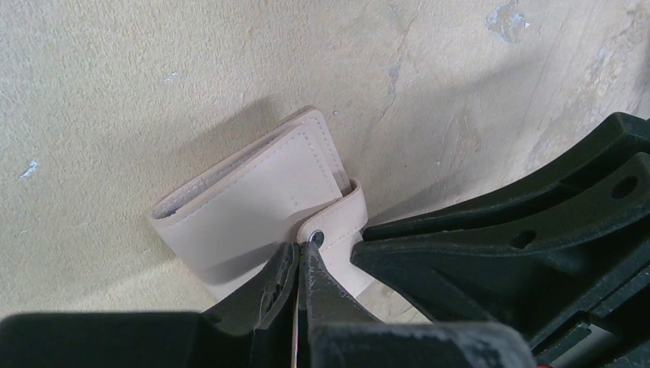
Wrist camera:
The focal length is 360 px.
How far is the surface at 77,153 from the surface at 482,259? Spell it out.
fifteen centimetres
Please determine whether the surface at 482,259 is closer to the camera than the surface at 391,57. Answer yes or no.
yes
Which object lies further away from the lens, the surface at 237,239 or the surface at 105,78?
the surface at 237,239
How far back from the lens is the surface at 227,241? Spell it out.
fourteen centimetres
